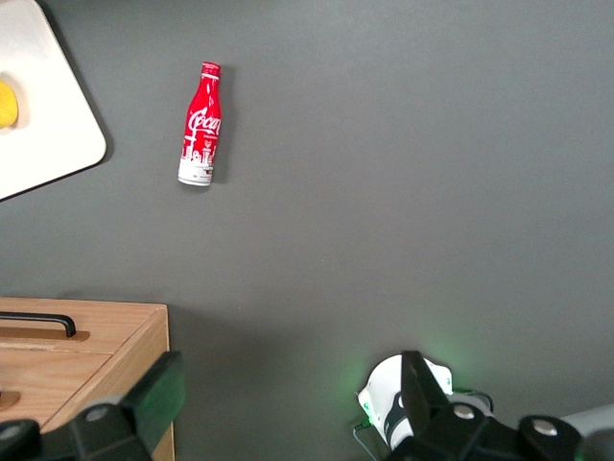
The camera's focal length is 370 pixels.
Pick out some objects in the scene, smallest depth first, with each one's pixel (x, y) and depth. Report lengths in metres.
wooden drawer box: [47, 376]; 0.472 m
red Coca-Cola bottle: [203, 116]; 0.561 m
white board: [56, 133]; 0.595 m

